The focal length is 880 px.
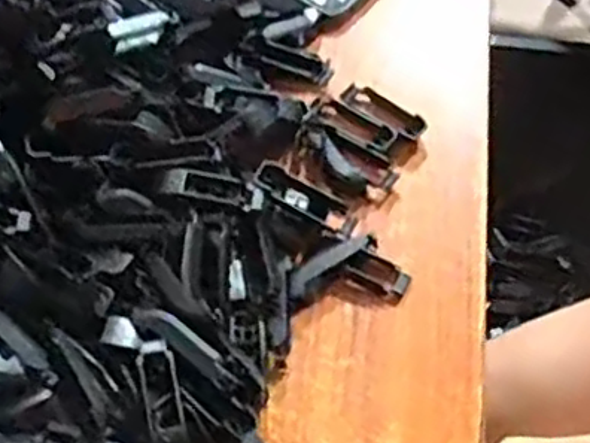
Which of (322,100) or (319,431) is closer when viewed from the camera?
(319,431)

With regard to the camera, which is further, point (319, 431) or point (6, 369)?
point (319, 431)

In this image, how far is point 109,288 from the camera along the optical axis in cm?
40.9

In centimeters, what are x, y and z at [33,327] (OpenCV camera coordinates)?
(-11.2, 4.5, 38.5)

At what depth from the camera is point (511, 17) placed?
126.9 cm

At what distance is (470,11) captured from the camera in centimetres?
52.9

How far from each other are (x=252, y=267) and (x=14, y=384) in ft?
0.431

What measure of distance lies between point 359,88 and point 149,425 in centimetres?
23.0

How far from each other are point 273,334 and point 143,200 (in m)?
0.091

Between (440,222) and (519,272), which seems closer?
(440,222)

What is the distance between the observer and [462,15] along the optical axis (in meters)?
0.529

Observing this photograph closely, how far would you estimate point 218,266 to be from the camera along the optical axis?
42.7 cm

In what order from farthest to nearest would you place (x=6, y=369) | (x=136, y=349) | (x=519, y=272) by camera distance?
(x=519, y=272)
(x=136, y=349)
(x=6, y=369)

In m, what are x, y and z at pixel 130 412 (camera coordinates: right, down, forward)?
(-0.069, 0.080, 0.381)

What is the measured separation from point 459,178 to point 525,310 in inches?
18.89

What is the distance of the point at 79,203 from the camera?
0.432m

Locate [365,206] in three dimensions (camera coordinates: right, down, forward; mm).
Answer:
(38, -8, 472)

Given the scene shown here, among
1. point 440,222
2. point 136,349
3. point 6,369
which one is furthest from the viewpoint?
point 440,222

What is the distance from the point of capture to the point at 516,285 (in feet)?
3.014

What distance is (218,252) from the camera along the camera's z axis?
429 mm

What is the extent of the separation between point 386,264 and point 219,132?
0.112 metres

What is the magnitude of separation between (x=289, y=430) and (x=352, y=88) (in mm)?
199

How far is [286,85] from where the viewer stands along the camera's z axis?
509 mm
